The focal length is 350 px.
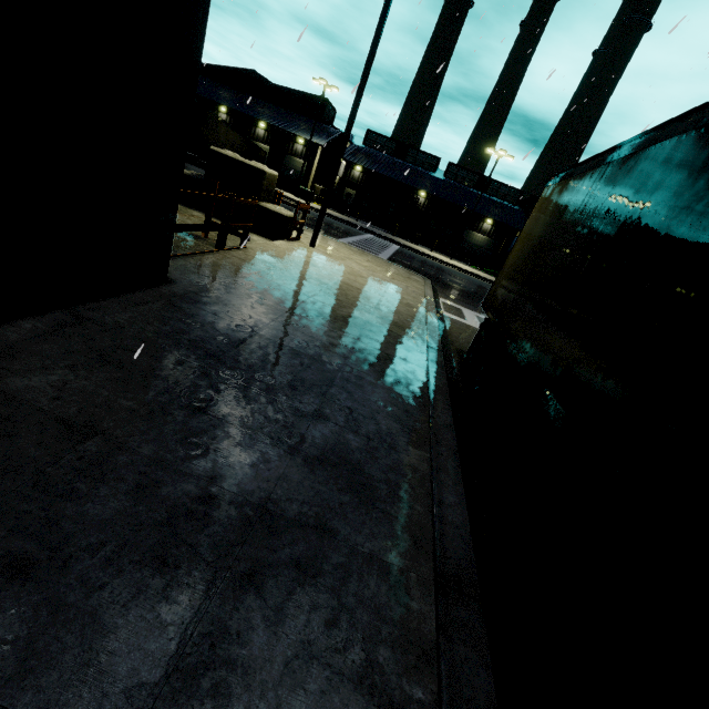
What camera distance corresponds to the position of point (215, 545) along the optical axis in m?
2.07

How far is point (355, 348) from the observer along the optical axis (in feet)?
18.2

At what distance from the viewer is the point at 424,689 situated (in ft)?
5.93

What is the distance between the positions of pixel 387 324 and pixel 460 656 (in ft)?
19.2

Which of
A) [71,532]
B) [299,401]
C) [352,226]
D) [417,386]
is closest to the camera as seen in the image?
[71,532]

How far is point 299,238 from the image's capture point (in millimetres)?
12562

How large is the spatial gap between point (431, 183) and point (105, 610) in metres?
49.0

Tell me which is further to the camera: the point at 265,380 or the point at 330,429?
the point at 265,380

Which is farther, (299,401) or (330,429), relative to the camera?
(299,401)

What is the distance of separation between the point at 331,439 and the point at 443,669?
183 centimetres

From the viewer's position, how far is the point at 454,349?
8.49m

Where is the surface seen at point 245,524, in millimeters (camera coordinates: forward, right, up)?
(2254, -694, -1081)

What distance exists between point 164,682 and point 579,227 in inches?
223

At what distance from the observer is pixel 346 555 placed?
7.61ft

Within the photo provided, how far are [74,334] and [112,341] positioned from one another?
310mm

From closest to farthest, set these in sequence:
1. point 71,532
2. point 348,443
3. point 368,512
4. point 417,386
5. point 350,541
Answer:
point 71,532 < point 350,541 < point 368,512 < point 348,443 < point 417,386

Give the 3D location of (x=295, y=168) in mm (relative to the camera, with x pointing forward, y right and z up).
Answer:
(43406, -7257, 22720)

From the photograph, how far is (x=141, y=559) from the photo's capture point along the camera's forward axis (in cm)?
186

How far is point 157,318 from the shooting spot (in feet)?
13.6

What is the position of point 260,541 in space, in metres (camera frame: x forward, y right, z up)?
(2.19, -0.58, -1.15)

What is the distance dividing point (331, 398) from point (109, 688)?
280cm

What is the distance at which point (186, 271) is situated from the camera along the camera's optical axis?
5.85m

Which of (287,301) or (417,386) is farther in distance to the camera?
(287,301)
